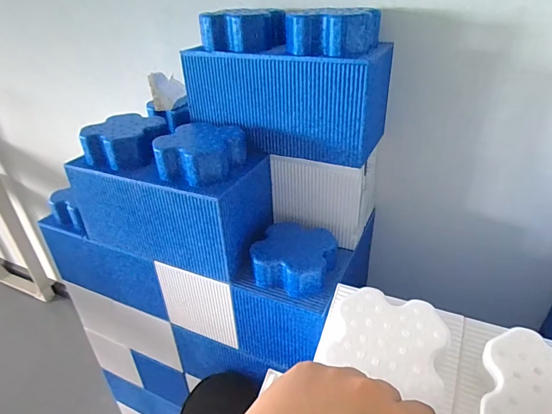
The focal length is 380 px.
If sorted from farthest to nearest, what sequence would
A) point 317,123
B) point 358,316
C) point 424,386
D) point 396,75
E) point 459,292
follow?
1. point 459,292
2. point 396,75
3. point 317,123
4. point 358,316
5. point 424,386

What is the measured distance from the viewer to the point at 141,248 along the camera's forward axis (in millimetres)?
634

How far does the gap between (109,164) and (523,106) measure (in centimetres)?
63.1

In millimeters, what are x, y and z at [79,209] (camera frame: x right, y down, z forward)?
(-350, 4, 666)

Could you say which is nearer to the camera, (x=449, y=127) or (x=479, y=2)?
(x=479, y=2)

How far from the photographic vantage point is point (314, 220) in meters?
0.633

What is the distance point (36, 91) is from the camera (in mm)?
1286

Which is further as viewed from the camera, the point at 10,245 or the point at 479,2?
the point at 10,245

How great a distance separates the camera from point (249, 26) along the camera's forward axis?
0.539m

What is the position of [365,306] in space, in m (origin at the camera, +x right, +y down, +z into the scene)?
(0.099, 0.110, 0.414)

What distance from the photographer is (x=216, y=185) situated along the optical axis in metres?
0.533

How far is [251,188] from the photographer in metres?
0.577

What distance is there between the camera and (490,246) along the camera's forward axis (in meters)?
0.667

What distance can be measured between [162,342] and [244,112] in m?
0.841

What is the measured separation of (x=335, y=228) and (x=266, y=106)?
8.89 inches

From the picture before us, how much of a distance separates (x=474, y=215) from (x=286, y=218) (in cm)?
33.0

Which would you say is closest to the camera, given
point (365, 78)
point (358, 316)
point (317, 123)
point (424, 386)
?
point (424, 386)

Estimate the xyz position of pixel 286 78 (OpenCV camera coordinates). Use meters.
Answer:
(0.016, -0.186, 0.540)

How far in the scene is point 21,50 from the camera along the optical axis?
3.931 feet

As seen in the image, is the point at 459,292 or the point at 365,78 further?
the point at 459,292

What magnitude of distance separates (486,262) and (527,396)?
0.385m

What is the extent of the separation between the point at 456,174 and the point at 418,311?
0.336m

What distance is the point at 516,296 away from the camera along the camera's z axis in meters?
0.678
